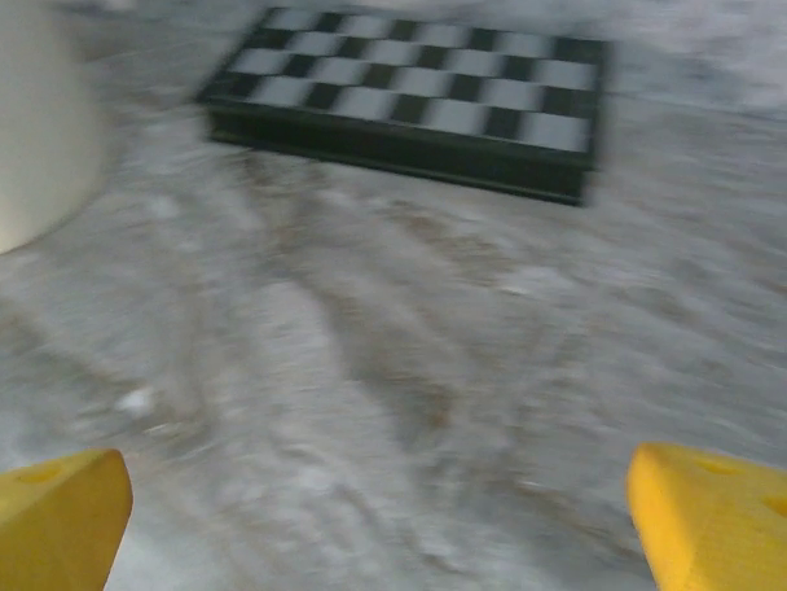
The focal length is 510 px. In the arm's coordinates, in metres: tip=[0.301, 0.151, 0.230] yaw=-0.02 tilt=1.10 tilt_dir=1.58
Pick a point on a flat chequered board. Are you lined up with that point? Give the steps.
Flat chequered board: at (412, 99)
Where the gripper would land if lowered vertically: below the picture
Error right in the picture ≈ 0.026 m
Error up in the picture ≈ 0.363 m
Picture right, in the arm's axes = (cos(yaw), sin(yaw)) = (cos(-0.02), sin(-0.02)) = (1.000, -0.020)
Picture up, in the arm's axes = (-sin(yaw), cos(yaw)) = (0.020, 1.000)
Move = error right * picture right + error up * picture up = 0.026 * (1.000, -0.020) + 0.363 * (0.020, 1.000) = (0.033, 0.362) m
Goal = tip + move = (0.301, 0.151) + (0.033, 0.362) = (0.334, 0.513) m
Length of the move = sqrt(0.033^2 + 0.362^2) = 0.364 m
Lined up (within 0.02 m)? 0.364 >= 0.02, so no
